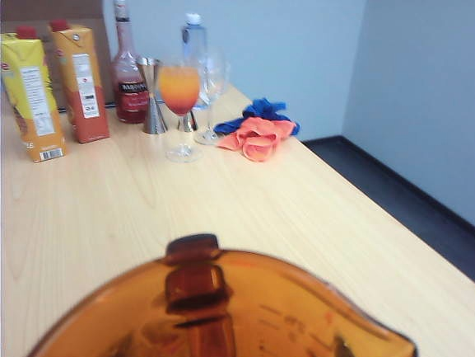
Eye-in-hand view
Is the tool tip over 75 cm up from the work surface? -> No.
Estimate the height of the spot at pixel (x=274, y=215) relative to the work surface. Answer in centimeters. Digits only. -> 0.0
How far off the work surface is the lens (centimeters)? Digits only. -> 39.0
